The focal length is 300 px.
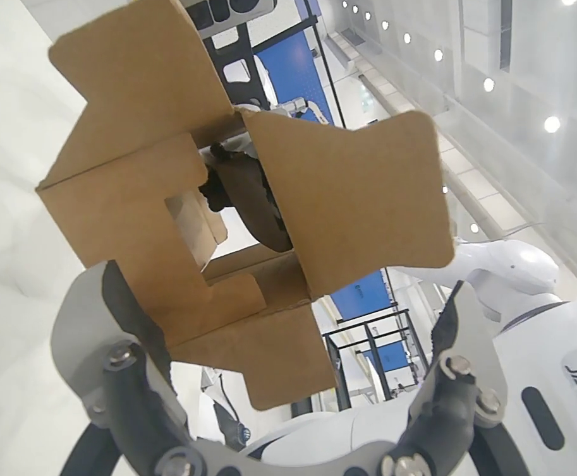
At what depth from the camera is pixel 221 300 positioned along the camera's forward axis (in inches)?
4.73

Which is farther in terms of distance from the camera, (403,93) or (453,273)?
(403,93)

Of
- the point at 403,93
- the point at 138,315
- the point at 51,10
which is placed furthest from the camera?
the point at 403,93

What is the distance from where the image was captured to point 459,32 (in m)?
4.702

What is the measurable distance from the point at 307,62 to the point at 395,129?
3.140 meters

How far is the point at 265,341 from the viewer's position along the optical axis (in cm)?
12.1

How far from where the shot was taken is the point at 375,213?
0.085 meters

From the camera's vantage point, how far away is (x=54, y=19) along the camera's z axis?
1.446m

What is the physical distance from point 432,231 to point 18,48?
0.528m

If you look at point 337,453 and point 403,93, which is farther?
point 403,93

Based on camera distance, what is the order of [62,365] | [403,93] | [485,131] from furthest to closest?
[403,93]
[485,131]
[62,365]

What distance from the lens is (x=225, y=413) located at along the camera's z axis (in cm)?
90.8

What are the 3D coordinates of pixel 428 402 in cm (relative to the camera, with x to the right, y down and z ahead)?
(3.4, 4.0, 6.9)

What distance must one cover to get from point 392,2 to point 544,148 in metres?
3.992

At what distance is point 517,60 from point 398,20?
9.115 feet

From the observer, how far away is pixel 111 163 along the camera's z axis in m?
0.099

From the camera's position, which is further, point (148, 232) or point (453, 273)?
point (453, 273)

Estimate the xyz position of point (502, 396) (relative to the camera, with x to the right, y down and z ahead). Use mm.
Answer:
(57, 41, 72)

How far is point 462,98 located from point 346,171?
6.385m

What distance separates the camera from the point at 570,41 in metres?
3.132

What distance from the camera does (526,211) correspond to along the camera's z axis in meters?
4.603

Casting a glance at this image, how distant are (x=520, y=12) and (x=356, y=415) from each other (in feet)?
16.805

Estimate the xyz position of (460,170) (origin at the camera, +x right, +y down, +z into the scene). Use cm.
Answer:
(313.8, -124.5, 550.8)
